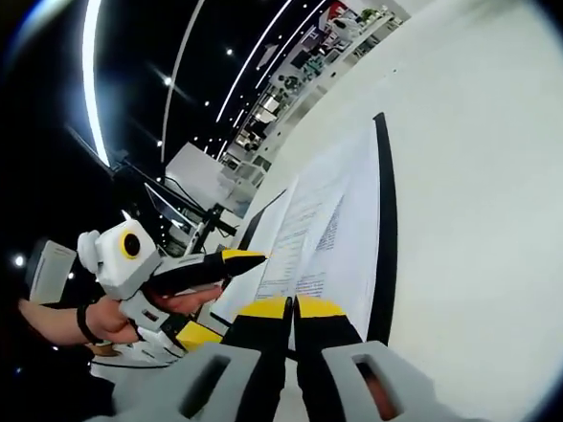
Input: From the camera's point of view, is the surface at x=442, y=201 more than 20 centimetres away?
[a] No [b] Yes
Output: [a] No
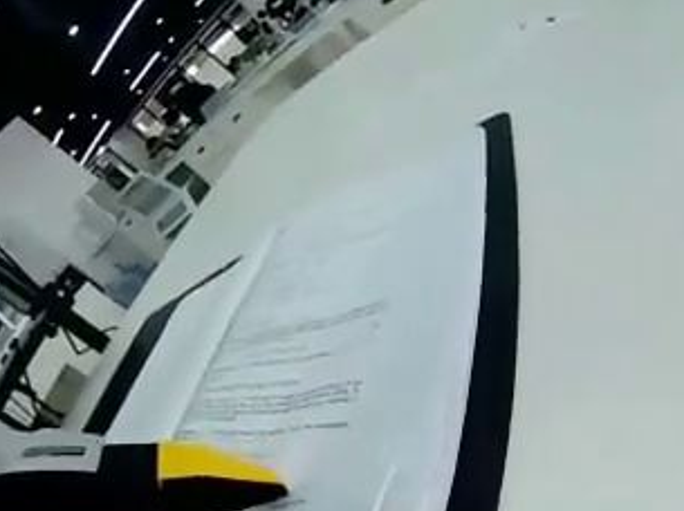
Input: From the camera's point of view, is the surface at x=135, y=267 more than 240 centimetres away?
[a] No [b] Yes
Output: [b] Yes
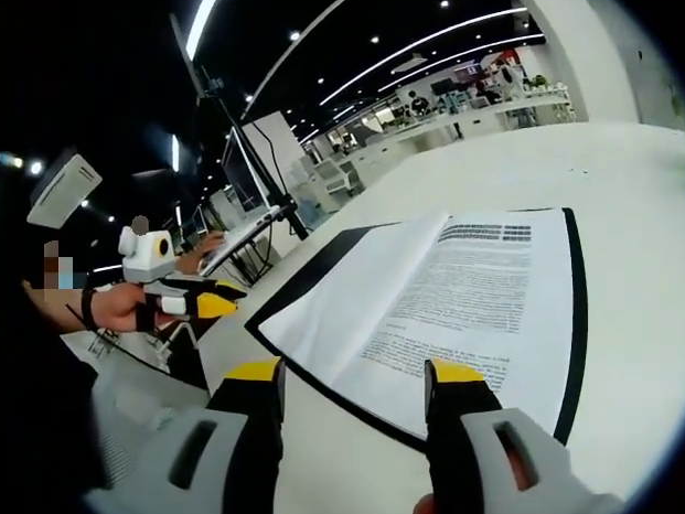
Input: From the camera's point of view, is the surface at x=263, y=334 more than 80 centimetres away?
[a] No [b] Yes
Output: [a] No
